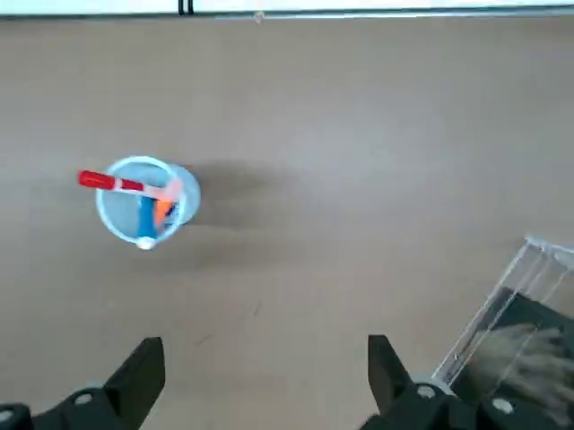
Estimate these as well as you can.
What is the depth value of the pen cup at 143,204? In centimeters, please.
38.4 cm.

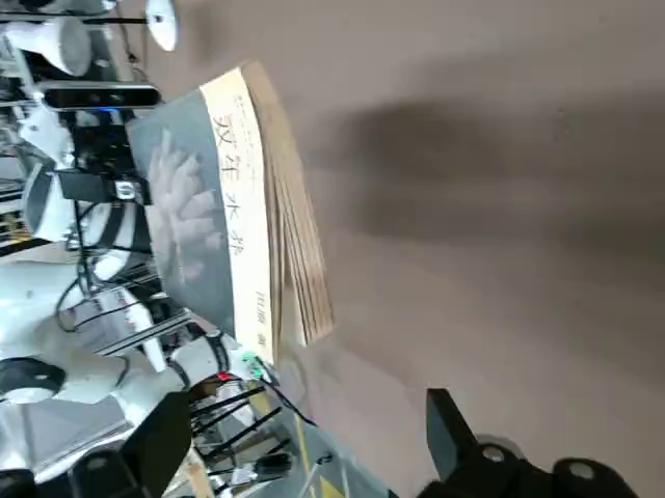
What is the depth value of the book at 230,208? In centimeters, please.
27.8 cm.

